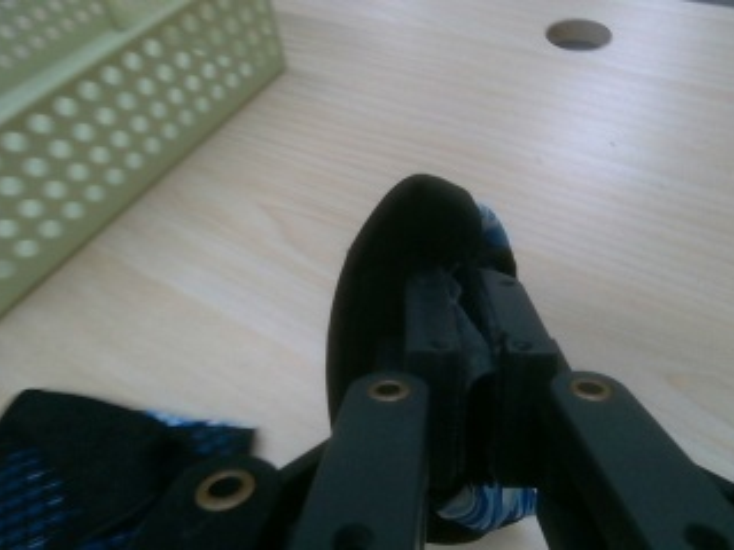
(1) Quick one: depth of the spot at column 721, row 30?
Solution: 34.6 centimetres
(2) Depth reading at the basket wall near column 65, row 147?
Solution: 26.8 centimetres
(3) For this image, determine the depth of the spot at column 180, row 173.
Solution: 32.8 centimetres
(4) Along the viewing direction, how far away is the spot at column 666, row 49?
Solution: 34.2 centimetres
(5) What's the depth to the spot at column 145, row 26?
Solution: 27.7 centimetres
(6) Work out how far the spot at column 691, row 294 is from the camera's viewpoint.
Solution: 22.5 centimetres
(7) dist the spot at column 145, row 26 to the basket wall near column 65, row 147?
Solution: 7.7 centimetres
